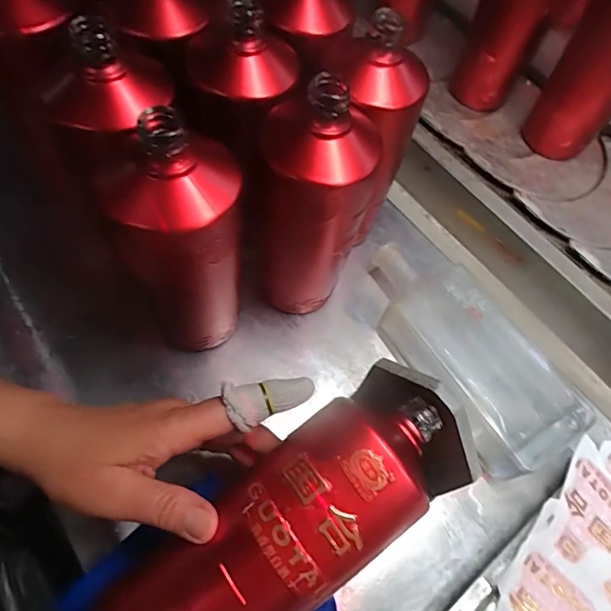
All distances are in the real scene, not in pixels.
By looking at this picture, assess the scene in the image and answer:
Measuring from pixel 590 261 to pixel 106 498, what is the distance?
489 millimetres

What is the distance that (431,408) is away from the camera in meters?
0.28

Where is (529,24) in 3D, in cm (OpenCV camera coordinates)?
(24.4, -30.6, 49.5)

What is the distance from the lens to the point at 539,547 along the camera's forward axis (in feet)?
1.14

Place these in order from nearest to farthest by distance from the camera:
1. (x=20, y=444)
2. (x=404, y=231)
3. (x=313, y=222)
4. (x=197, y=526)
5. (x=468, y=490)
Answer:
1. (x=197, y=526)
2. (x=20, y=444)
3. (x=313, y=222)
4. (x=468, y=490)
5. (x=404, y=231)

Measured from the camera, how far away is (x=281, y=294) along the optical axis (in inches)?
15.98

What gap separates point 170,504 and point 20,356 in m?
0.24

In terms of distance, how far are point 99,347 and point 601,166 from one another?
0.60 meters

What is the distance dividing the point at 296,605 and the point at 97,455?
0.13m

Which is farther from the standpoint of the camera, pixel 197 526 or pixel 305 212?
pixel 305 212

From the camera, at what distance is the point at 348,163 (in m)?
0.29

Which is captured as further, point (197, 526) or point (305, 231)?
point (305, 231)

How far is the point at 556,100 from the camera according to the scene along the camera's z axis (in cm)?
50.2

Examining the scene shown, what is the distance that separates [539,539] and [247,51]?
41.5cm

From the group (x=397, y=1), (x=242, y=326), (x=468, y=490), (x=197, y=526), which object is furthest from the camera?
(x=397, y=1)

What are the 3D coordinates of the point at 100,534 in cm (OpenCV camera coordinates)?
(-14.9, 16.7, 33.2)

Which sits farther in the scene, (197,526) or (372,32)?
(372,32)

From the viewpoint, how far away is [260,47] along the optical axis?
0.31 meters

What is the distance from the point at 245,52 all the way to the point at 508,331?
30.8 cm

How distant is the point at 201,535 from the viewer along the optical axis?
0.24 m

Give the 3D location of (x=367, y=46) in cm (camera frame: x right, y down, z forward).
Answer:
(4.5, -18.6, 32.7)

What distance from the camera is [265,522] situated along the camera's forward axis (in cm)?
23.2

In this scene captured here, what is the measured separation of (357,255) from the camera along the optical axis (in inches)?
18.92
